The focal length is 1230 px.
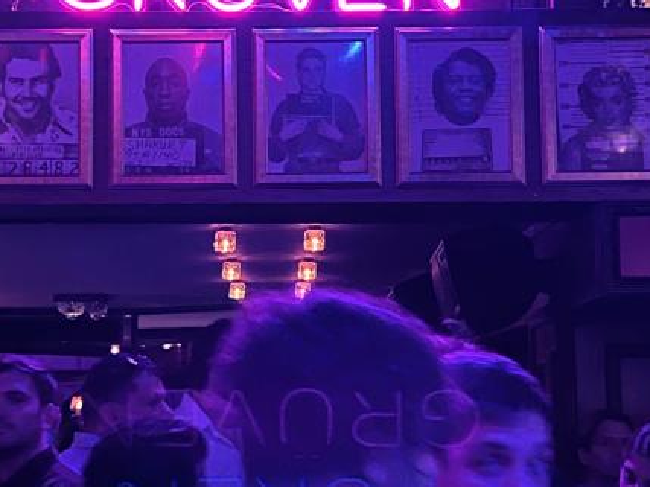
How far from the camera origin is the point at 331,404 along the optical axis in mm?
1691

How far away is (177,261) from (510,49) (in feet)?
11.5

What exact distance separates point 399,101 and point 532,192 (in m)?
0.86

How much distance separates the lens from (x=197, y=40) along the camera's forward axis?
6750 millimetres

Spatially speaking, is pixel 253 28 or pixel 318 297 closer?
pixel 318 297

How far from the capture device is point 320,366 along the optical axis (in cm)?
171

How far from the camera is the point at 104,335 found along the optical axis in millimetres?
12691

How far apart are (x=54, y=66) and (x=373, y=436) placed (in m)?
5.34

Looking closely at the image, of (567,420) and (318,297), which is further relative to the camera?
(567,420)

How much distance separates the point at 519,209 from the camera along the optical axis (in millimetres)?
6777

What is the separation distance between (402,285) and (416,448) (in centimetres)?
802

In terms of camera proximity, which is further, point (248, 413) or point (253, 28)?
point (253, 28)

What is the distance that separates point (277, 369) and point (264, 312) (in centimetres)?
16

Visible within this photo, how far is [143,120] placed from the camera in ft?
21.8

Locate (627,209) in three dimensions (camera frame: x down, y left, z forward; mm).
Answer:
(-179, -1604, 6601)

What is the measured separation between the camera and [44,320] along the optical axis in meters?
12.5

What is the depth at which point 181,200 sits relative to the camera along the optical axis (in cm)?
660

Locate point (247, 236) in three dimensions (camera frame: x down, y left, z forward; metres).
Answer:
(-0.05, 0.53, 8.36)

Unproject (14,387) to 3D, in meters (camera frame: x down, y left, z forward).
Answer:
(0.48, 1.03, 4.03)

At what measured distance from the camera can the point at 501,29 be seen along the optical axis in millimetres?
6784

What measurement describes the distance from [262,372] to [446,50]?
5256 millimetres
